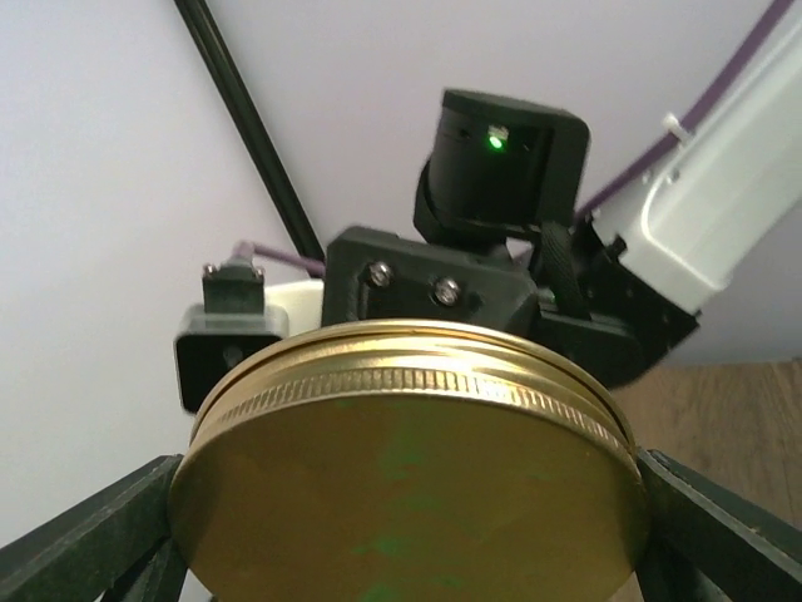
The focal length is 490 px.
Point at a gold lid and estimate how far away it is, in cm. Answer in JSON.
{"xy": [385, 460], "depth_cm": 6.9}
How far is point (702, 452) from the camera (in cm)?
49.9
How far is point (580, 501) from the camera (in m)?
0.07
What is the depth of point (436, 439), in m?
0.07
